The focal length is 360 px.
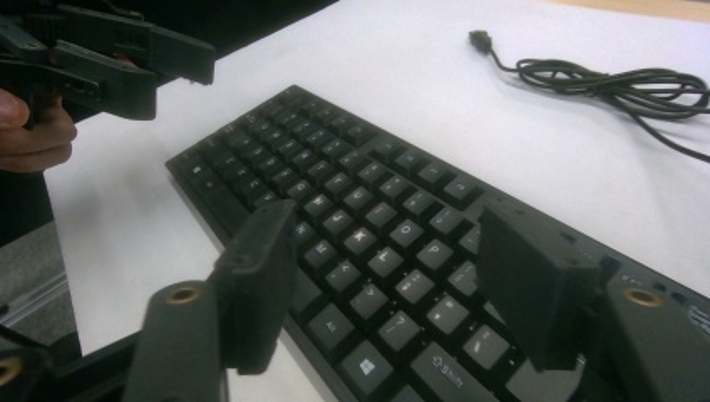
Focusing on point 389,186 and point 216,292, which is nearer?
point 216,292

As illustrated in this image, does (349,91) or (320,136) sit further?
(349,91)

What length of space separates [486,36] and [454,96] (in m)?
0.09

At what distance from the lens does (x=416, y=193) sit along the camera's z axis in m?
0.20

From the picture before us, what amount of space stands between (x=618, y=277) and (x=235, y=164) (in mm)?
224

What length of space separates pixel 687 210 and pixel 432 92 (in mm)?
184

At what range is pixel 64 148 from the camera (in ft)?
0.77

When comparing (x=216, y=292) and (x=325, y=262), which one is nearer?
(x=216, y=292)

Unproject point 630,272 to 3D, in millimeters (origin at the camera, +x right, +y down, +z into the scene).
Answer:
(114, 29, 148)

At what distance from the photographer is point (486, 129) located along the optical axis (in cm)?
25.8

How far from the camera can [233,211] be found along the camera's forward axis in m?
0.22

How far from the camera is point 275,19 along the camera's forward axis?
50.9cm

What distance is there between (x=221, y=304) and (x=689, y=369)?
72mm

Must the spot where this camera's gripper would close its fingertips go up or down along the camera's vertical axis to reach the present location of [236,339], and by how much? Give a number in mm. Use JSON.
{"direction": "down", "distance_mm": 18}

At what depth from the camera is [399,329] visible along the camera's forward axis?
0.492 feet

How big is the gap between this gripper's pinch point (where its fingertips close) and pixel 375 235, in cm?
7.8

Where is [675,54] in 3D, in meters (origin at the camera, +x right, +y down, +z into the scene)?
(0.248, -0.114, 0.279)

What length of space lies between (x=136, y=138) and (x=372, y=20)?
28.9cm

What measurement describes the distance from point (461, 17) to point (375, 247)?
326mm

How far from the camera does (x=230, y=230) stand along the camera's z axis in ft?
0.70

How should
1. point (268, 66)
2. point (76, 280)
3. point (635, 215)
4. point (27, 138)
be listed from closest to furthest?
point (635, 215) < point (27, 138) < point (76, 280) < point (268, 66)

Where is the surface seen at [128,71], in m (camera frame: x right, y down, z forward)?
(-0.096, -0.056, 0.154)

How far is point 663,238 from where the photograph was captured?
0.18m

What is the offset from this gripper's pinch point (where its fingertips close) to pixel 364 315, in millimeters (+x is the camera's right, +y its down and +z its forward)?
(-5, 41, 44)

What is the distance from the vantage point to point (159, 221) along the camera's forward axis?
0.26 metres

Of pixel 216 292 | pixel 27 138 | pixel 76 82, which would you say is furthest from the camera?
pixel 27 138

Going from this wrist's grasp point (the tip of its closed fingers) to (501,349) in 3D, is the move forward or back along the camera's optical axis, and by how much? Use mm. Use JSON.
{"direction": "forward", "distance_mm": 25}
